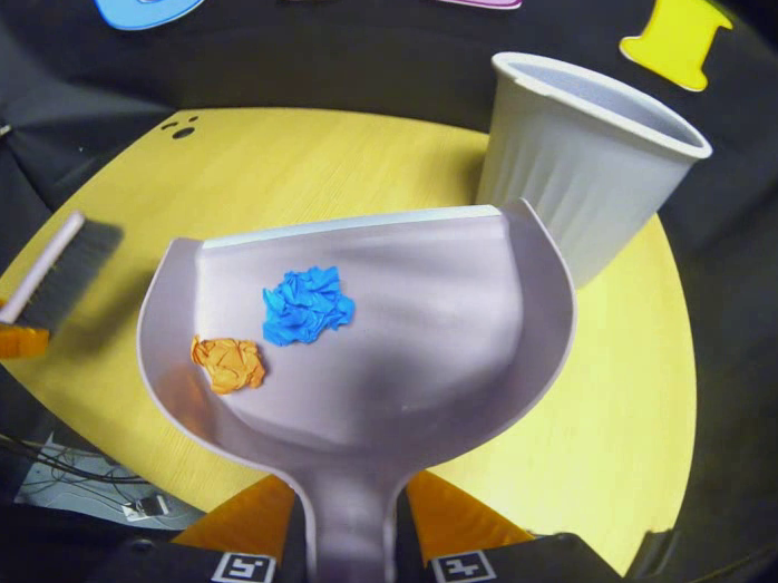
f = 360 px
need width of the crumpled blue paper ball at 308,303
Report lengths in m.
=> 0.047 meters.
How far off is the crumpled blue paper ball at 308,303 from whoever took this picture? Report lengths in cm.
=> 17.9 centimeters.
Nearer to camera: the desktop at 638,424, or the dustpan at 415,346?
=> The dustpan.
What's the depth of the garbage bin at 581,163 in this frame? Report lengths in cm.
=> 18.8 centimeters.
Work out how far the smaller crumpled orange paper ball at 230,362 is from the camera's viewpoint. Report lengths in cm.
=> 17.4 centimeters.
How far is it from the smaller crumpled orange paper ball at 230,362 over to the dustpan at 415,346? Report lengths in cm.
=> 9.3 centimeters.
